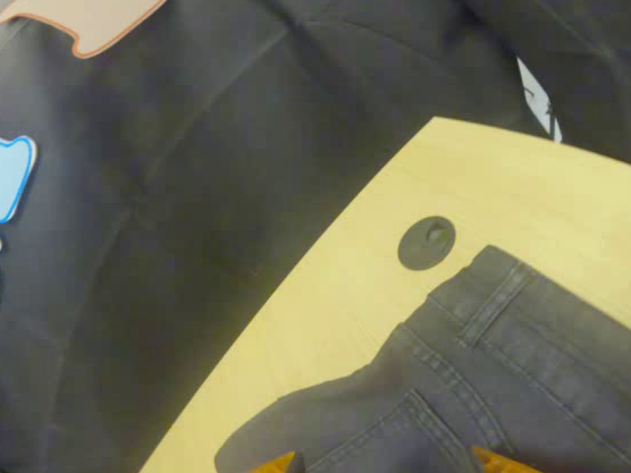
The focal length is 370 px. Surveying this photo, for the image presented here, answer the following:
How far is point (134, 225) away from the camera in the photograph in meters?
0.514

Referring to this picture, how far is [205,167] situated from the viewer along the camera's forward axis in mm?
519

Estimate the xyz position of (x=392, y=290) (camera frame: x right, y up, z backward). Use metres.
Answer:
(0.068, -0.053, -0.321)

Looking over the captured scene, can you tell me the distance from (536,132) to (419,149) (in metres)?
0.308

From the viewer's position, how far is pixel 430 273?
0.986 ft

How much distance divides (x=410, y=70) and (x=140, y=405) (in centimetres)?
85.3

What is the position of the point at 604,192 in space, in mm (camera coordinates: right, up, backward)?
(212, 55, -223)

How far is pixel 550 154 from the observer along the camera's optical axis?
0.941 ft

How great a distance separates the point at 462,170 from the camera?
35.8 centimetres

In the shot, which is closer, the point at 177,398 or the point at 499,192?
the point at 499,192

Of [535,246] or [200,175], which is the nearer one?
[535,246]

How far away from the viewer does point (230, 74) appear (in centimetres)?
47.3

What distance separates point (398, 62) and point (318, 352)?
0.491m

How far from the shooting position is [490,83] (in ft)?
1.826

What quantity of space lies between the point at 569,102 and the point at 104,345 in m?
0.885

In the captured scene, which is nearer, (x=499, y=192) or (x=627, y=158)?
(x=499, y=192)

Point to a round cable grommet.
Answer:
(427,243)

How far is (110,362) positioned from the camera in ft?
1.908
